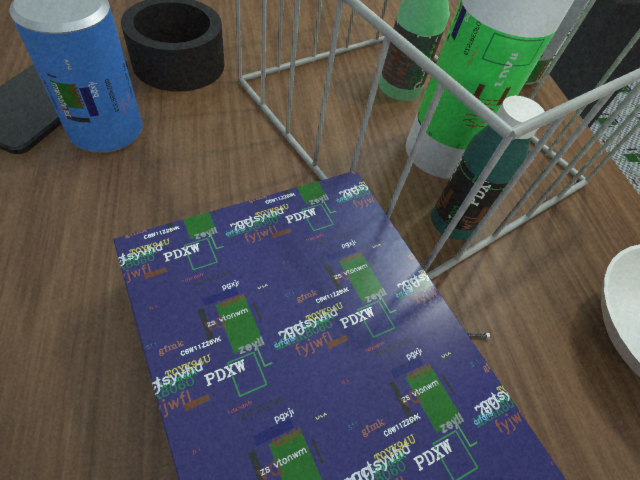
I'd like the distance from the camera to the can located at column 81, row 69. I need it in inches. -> 12.7 in.
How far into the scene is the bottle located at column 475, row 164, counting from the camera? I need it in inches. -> 12.7 in.
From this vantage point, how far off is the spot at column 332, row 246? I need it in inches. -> 11.7 in.
